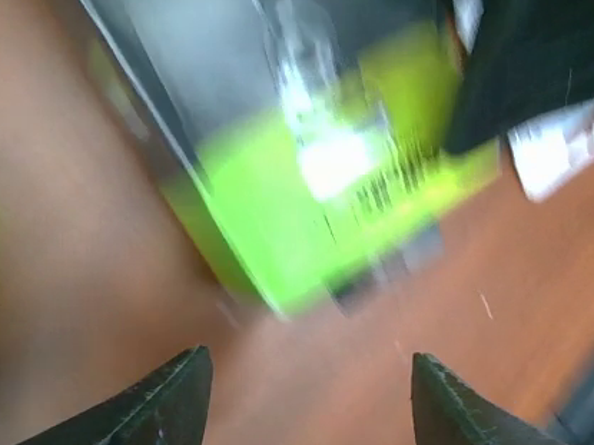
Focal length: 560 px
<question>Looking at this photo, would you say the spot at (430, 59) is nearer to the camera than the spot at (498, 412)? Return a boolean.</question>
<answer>False</answer>
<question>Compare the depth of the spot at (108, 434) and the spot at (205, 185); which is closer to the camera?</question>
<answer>spot at (108, 434)</answer>
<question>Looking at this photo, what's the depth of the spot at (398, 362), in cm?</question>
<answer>23.4</answer>
